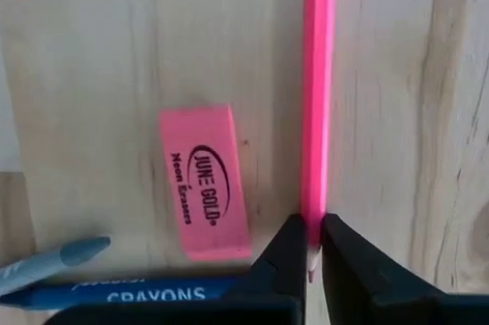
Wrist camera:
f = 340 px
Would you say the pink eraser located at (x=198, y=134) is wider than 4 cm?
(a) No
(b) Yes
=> a
